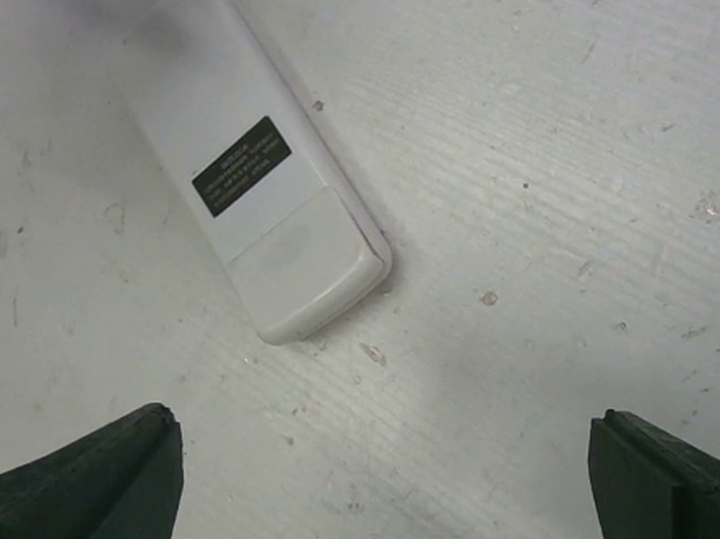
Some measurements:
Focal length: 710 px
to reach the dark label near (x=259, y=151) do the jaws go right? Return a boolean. false
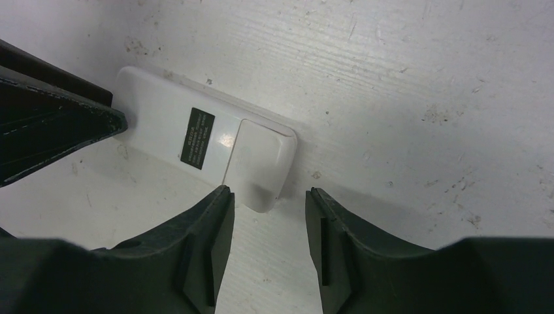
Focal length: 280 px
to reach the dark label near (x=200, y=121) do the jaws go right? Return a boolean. false
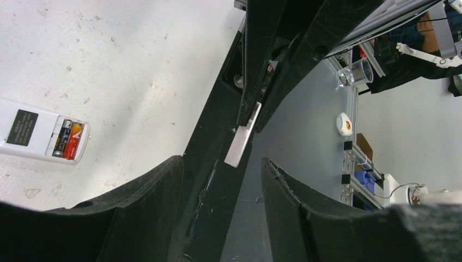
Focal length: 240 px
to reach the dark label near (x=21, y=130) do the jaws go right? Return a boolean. false
